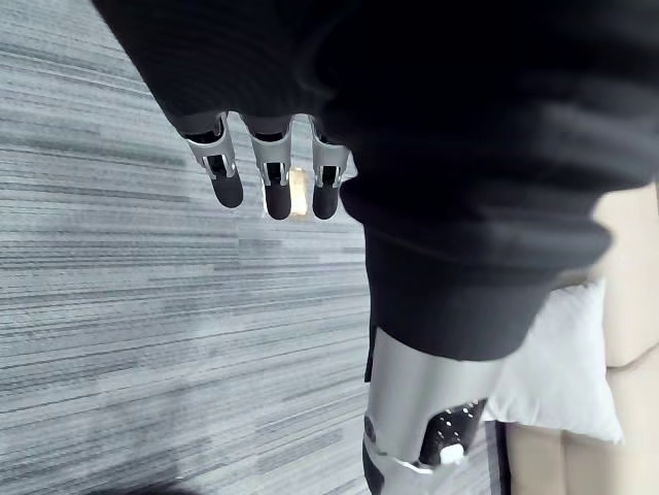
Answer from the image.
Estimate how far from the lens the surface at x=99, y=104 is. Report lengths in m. Roughly 0.514 m.
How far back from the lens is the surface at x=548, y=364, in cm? Roughly 83.9 cm.
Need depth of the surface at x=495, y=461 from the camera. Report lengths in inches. Roughly 44.3 in.
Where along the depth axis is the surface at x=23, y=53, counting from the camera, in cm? Roughly 45.8 cm.
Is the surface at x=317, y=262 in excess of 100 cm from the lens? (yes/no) No.
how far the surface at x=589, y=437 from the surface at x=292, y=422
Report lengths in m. Roughly 0.832 m.
